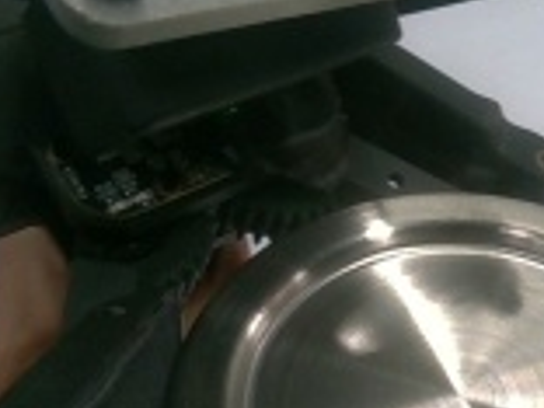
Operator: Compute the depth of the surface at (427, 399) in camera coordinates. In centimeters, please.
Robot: 7.5
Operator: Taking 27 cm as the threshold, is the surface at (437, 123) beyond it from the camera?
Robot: No.
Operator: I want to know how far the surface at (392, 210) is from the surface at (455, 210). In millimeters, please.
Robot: 8
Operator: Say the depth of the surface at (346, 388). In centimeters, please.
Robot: 7.7
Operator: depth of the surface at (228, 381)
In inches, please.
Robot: 3.1
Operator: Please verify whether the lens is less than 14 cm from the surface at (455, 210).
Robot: Yes.
